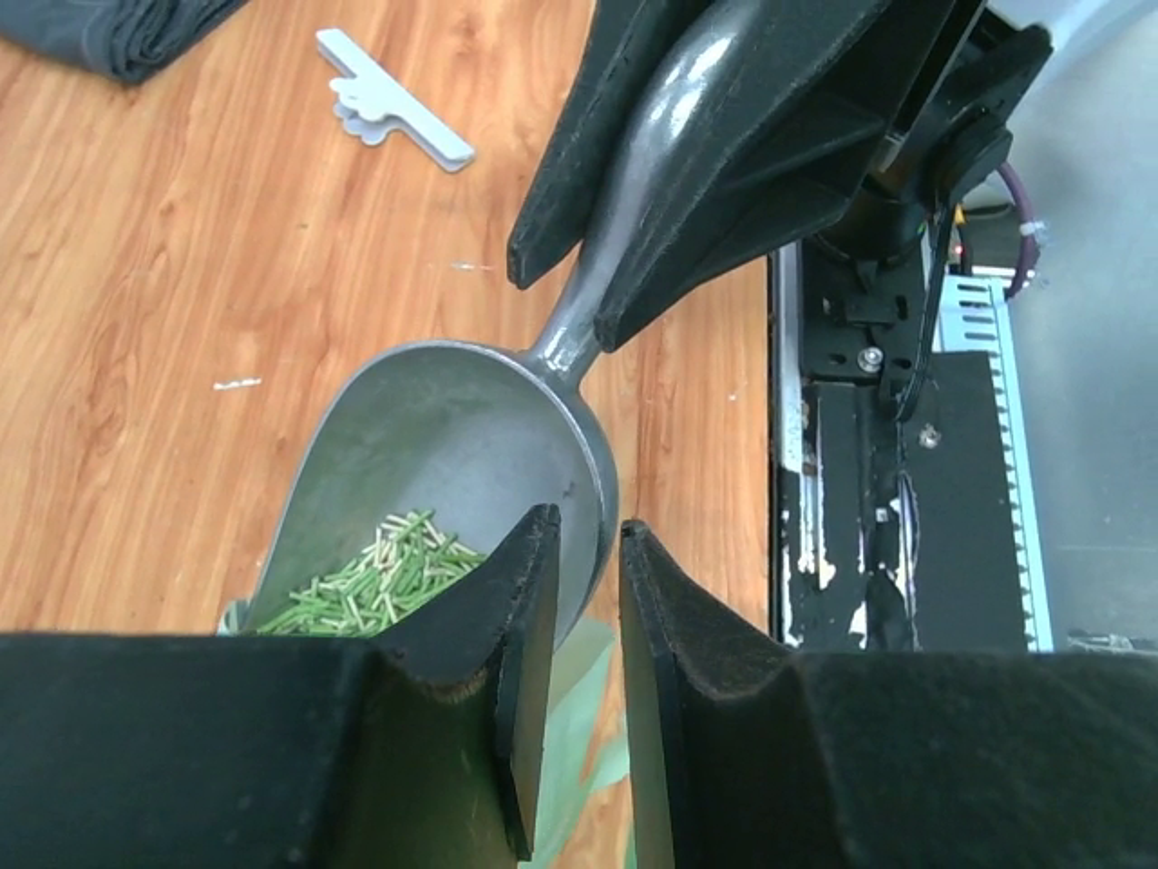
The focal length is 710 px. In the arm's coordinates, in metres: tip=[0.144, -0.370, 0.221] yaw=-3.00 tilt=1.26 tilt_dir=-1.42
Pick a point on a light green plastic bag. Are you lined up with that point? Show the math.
Light green plastic bag: at (581, 665)
Where the gripper would land if it went straight down: (588, 539)
Offset right in the image: about -0.013 m
Offset up in the image: about -0.012 m
Image right, in the arm's axes = (cos(yaw), sin(yaw)) = (cos(-3.00), sin(-3.00)) = (-0.990, -0.141)
Image up, in the arm's axes = (-sin(yaw), cos(yaw)) = (0.141, -0.990)
Move = offset right * image right + offset up * image up = -0.013 * (-0.990, -0.141) + (-0.012) * (0.141, -0.990) = (0.011, 0.014) m
Target = tip + move = (0.144, -0.370) + (0.011, 0.014) = (0.155, -0.356) m
Distance to move = sqrt(0.011^2 + 0.014^2) = 0.018 m
Lined up (within 0.02 m)? 0.018 < 0.02, so yes
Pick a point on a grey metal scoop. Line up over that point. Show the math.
Grey metal scoop: at (473, 433)
Where the gripper would land if it went straight down: (588, 539)
Offset right in the image: about -0.029 m
Offset up in the image: about 0.028 m
Image right, in the arm's axes = (cos(yaw), sin(yaw)) = (cos(-3.00), sin(-3.00)) = (-0.990, -0.141)
Image up, in the arm's axes = (-sin(yaw), cos(yaw)) = (0.141, -0.990)
Move = offset right * image right + offset up * image up = -0.029 * (-0.990, -0.141) + 0.028 * (0.141, -0.990) = (0.033, -0.024) m
Target = tip + move = (0.144, -0.370) + (0.033, -0.024) = (0.177, -0.394) m
Distance to move = sqrt(0.033^2 + (-0.024)^2) = 0.041 m
Lined up before the move (within 0.02 m)? 0.041 >= 0.02, so no
